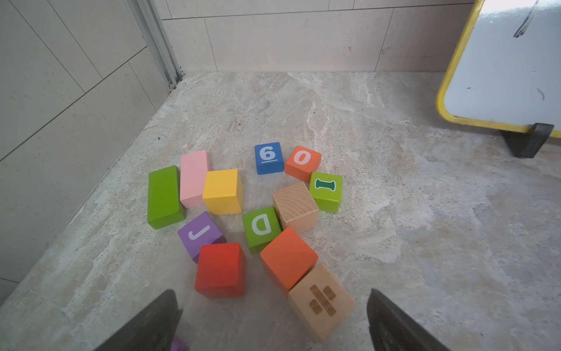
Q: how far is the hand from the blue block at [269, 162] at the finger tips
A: about 13.0 centimeters
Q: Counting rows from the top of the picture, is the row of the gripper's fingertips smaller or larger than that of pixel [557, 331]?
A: smaller
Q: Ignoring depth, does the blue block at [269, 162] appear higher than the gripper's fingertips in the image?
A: yes
